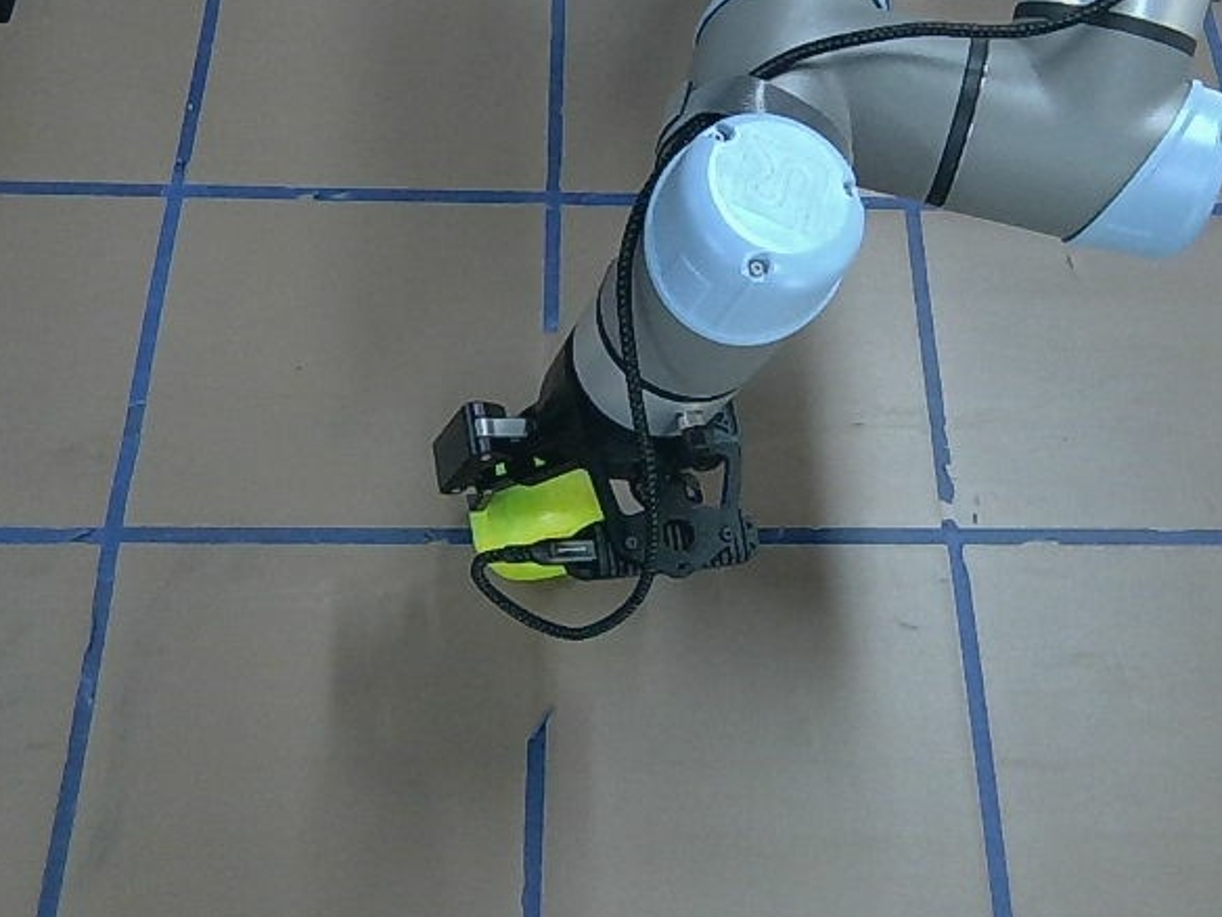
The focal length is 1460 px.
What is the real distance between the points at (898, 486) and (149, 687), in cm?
44.2
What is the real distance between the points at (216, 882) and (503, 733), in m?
0.162
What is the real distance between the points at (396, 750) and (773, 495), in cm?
25.9
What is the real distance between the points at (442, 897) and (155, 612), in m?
0.230
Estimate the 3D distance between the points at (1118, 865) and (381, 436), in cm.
47.7
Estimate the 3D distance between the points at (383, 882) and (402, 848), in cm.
2.0
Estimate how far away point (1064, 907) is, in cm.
76.5
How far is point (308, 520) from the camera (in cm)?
85.1
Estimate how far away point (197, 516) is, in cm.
85.1
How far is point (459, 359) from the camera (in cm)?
90.9
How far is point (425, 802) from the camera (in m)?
0.773
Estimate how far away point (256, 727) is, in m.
0.793
